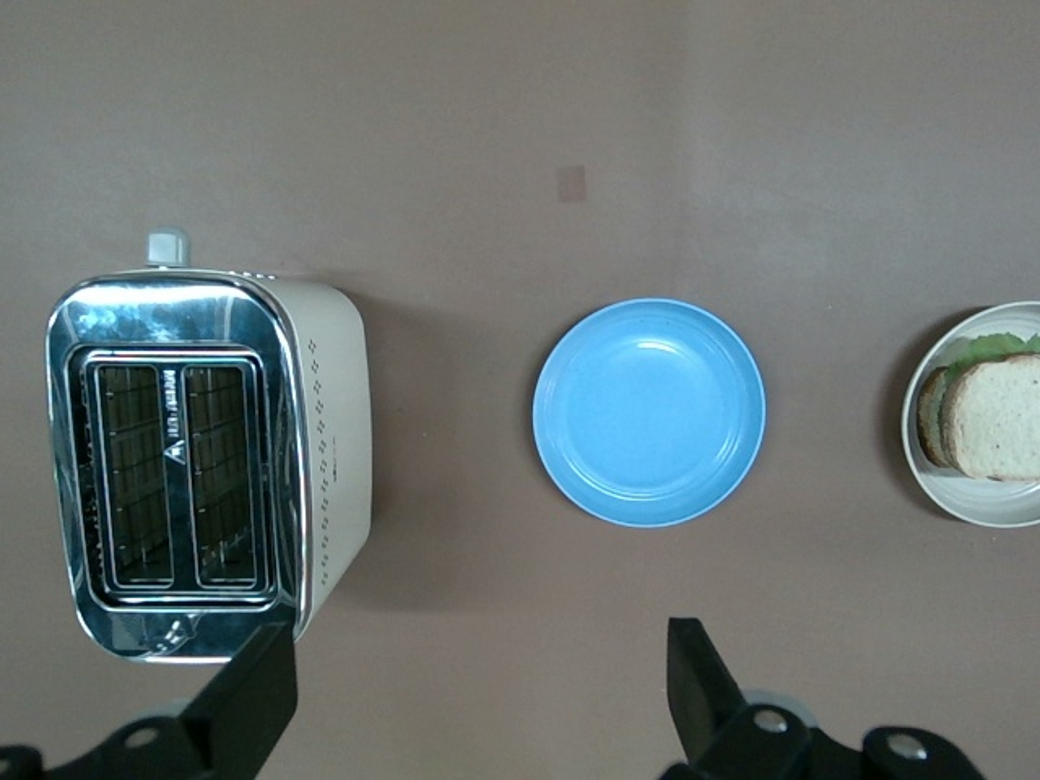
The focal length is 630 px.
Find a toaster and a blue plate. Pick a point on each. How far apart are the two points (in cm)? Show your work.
Toaster: pixel (212, 407), depth ≈ 39.4 cm
Blue plate: pixel (647, 394), depth ≈ 55.1 cm
Offset in the image plane ≈ 30.4 cm
Depth offset = 55.1 − 39.4 = 15.7 cm
Distance = √(offset in the image plane² + depth offset²) = √(30.4² + 15.7²) = 34.2 cm
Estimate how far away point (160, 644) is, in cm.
39.8
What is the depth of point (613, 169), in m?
0.529
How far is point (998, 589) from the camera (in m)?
0.584
